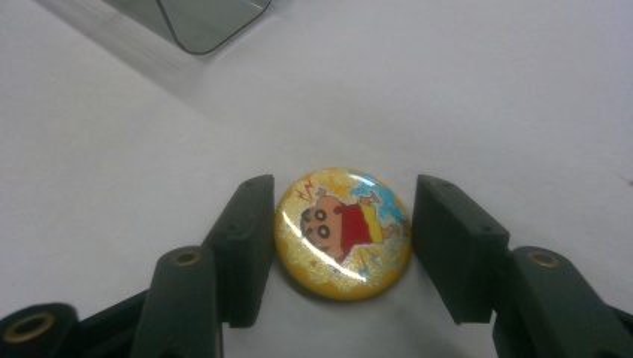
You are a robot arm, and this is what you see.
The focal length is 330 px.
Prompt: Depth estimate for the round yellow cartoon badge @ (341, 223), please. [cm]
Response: The round yellow cartoon badge @ (341, 223) appears at a camera distance of 10cm.

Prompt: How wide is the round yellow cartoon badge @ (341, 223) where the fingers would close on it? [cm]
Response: The width across the round yellow cartoon badge @ (341, 223) works out to 4cm.

